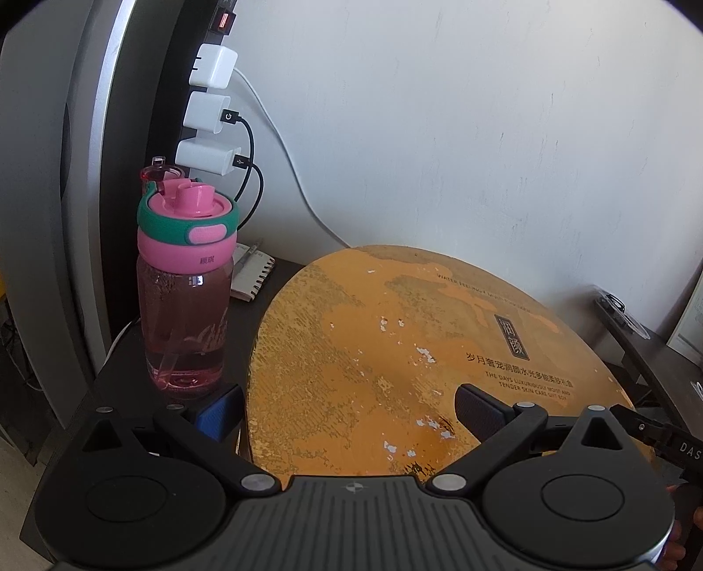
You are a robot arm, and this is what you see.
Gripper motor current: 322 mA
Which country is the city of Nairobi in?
Kenya
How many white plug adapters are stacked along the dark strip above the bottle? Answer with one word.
Three
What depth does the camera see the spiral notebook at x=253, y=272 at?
~40.2 cm
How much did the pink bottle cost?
I can't tell its price from the photo.
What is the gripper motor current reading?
322 mA
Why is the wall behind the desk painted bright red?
The wall isn't bright red; it's a pale grey-white.
